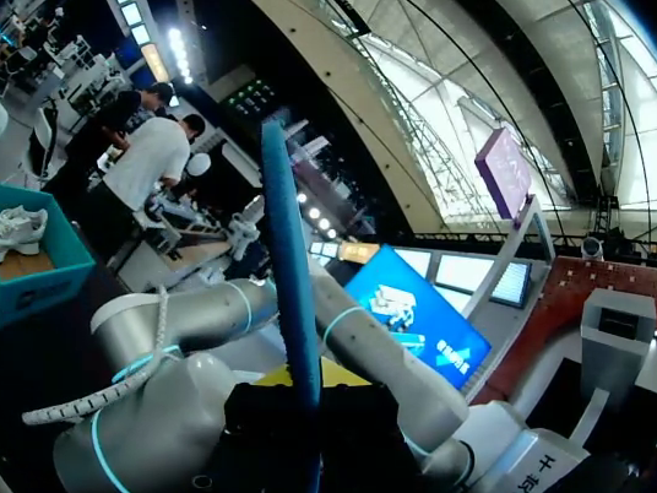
1. Next: depth of point 384,232 minus depth of point 201,244. Answer in a sentence.
How much farther point 384,232 is than point 201,244 from the camera: 2.73m.
2. From the camera, how far is point 374,95? Answer in a sentence.
The camera is separated from point 374,95 by 4.80m.
3. Camera-wise, point 385,166 or point 450,263, which is closer? Answer in a sentence.
Of point 385,166 and point 450,263, the one in front from the camera's view is point 450,263.
4. Point 201,90 and point 360,274: which is further from the camera? Answer in a sentence.
Out of point 201,90 and point 360,274, the one further from the camera is point 201,90.
5. So how far is point 201,90 from point 450,263? Answer in a sentence.
The segment joining point 201,90 and point 450,263 has a length of 6.49m.
